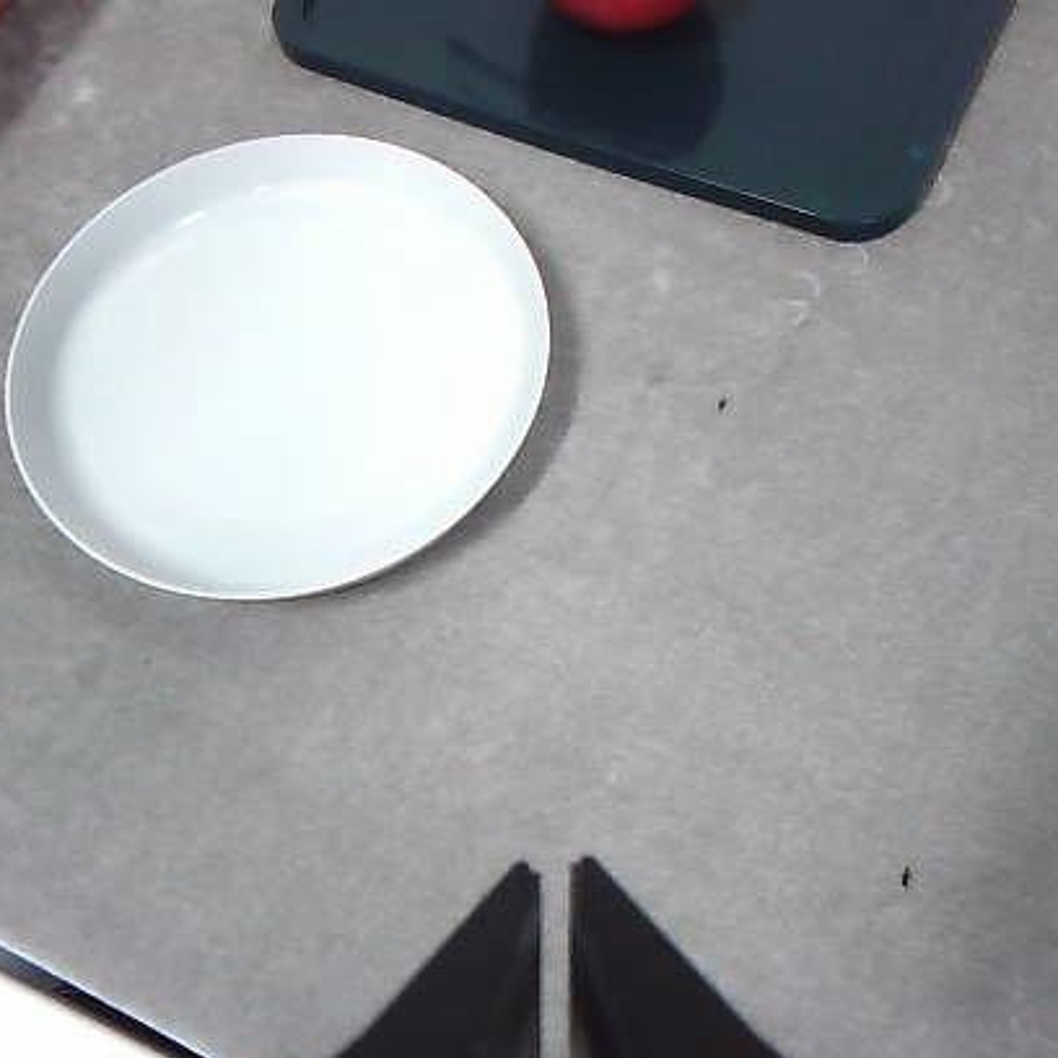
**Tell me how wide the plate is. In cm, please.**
18.3 cm

